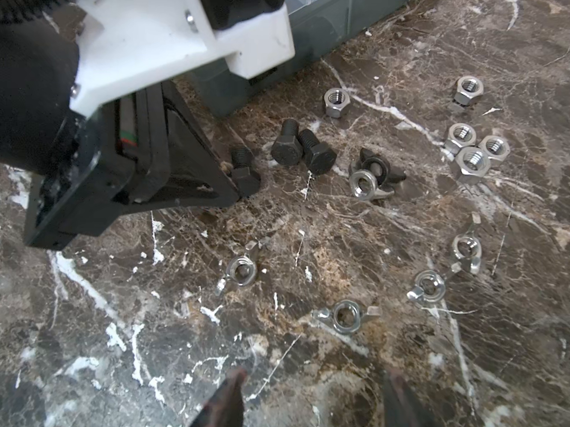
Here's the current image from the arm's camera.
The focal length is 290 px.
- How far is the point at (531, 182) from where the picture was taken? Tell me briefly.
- Roughly 0.202 meters.
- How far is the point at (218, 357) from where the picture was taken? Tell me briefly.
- Roughly 0.179 meters.
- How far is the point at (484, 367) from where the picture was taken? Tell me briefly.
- Roughly 0.157 meters.
